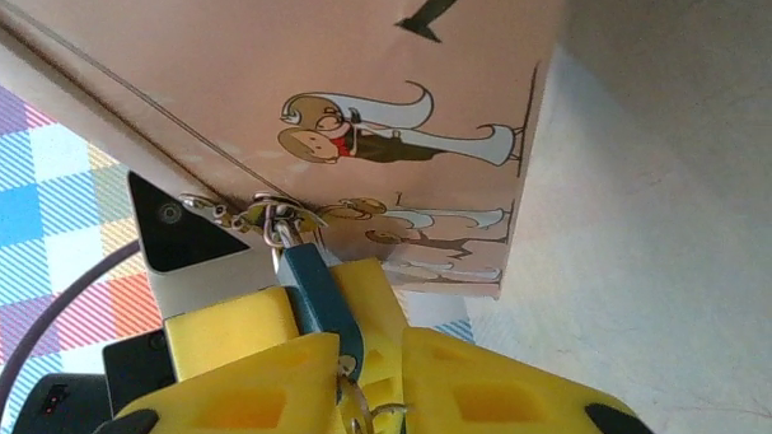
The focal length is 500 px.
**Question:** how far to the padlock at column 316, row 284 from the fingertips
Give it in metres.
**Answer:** About 0.017 m.

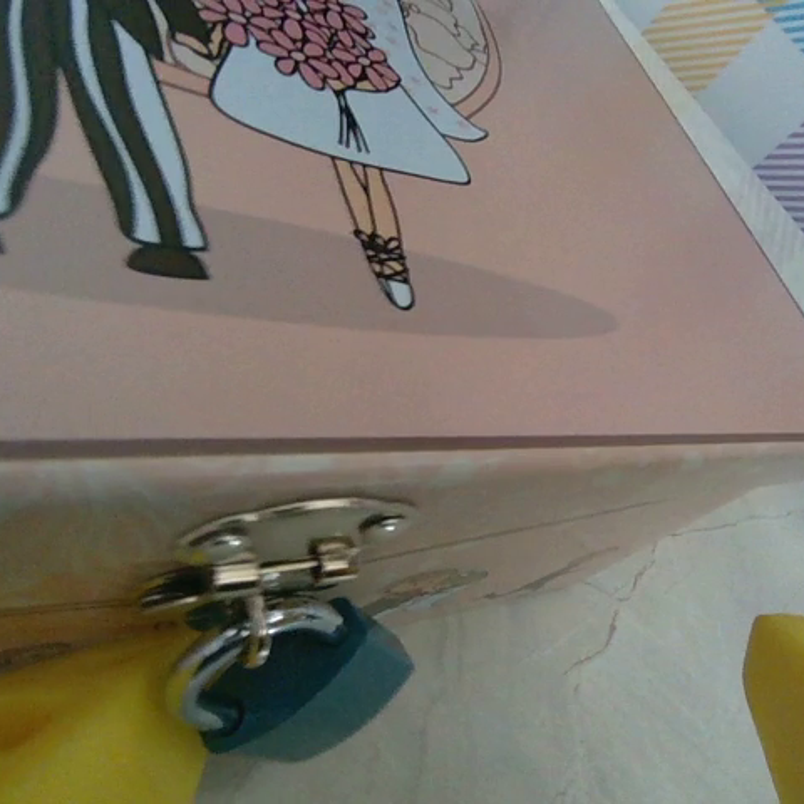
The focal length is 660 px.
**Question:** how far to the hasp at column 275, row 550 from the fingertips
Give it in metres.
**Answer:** About 0.036 m.

